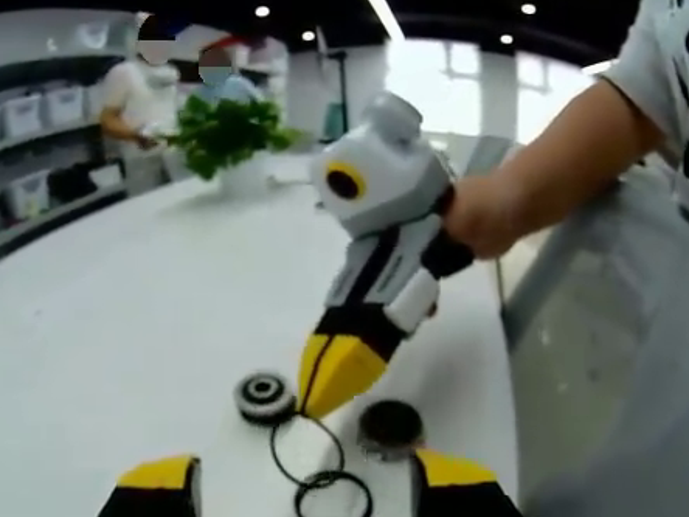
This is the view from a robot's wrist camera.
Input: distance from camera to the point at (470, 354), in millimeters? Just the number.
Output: 281
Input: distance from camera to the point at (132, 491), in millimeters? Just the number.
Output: 60
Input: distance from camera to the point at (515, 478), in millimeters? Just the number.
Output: 159
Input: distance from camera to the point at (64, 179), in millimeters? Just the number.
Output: 1650
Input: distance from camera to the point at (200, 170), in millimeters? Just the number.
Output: 807
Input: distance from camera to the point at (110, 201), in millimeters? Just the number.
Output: 2137
